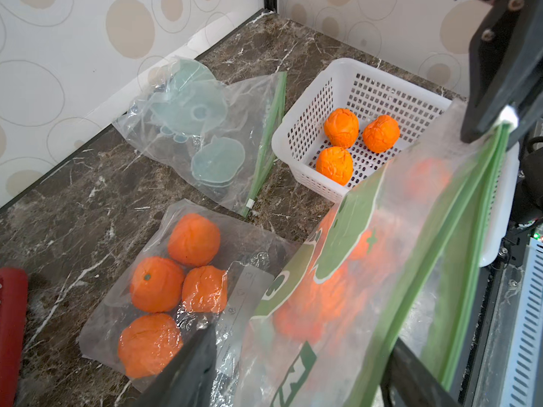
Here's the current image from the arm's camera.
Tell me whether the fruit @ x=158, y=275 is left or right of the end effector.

I'm going with left.

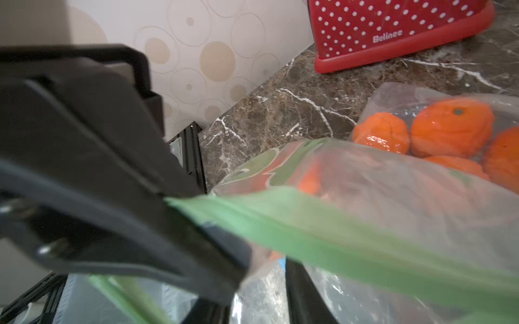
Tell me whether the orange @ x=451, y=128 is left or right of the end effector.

I'm going with right.

